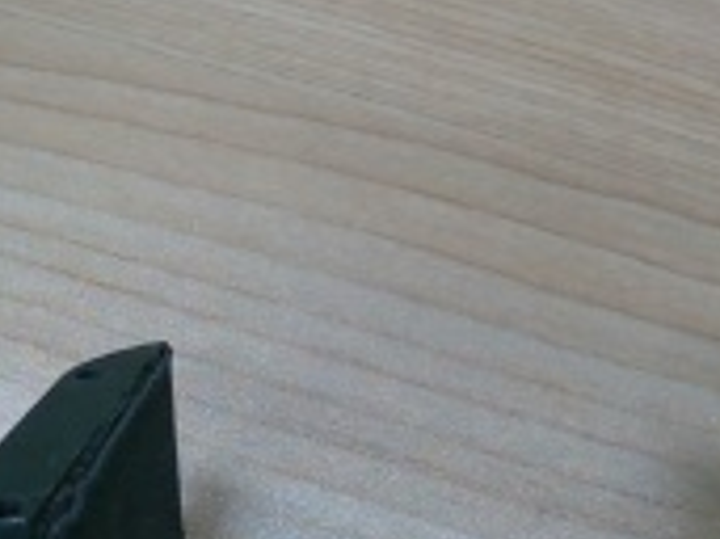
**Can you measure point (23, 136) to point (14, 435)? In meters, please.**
About 0.081 meters apart.

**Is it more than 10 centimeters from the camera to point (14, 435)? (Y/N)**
N.

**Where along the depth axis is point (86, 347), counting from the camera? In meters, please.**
It's 0.122 meters away.

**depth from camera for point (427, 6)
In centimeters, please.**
15.5 centimeters.

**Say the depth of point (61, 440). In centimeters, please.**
7.2 centimeters.

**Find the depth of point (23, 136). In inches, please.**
The depth is 5.6 inches.

